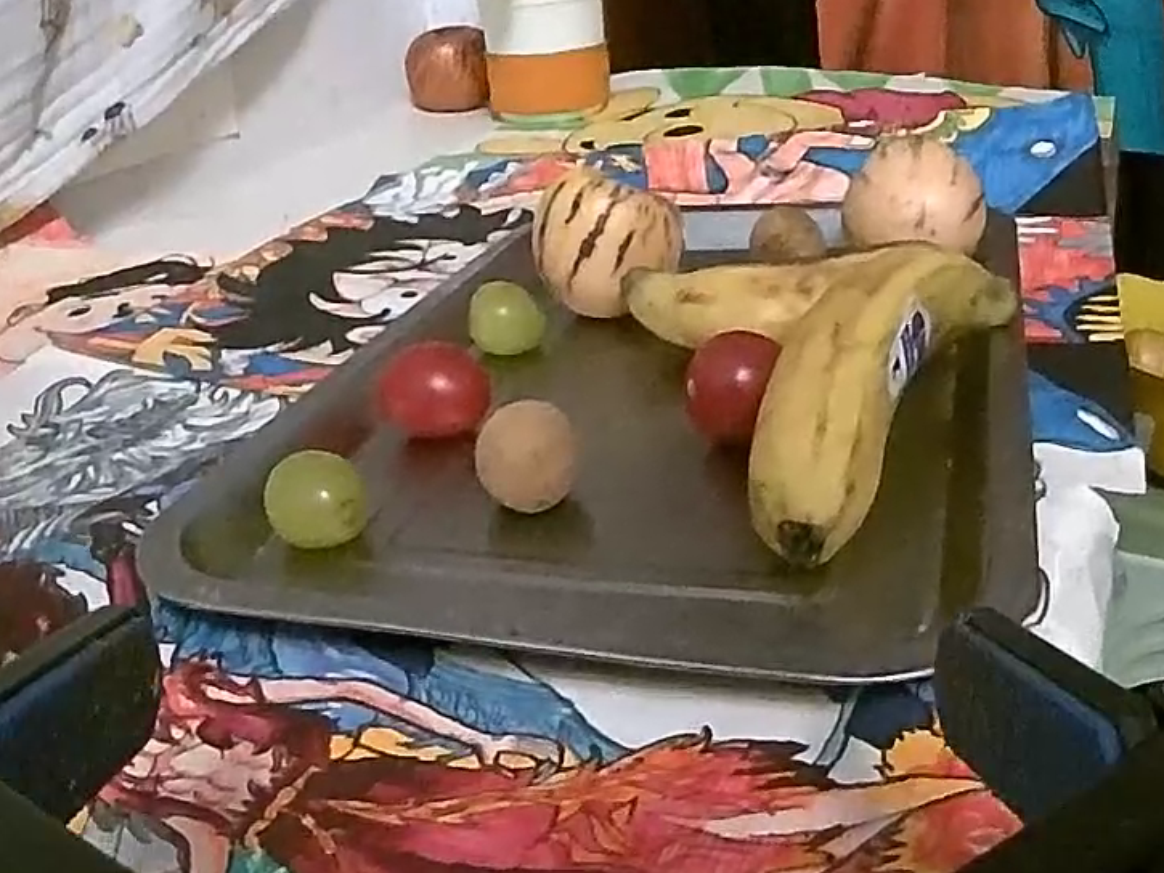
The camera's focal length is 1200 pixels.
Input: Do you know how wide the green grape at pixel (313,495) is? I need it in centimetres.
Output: I'd estimate 2.6 centimetres.
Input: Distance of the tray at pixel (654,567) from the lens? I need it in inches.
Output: That's 10.6 inches.
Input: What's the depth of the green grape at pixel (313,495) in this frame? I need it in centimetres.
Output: Estimated at 28.5 centimetres.
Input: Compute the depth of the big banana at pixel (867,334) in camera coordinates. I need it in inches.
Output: Its depth is about 11.1 inches.
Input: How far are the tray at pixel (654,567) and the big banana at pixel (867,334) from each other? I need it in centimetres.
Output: About 7.6 centimetres.
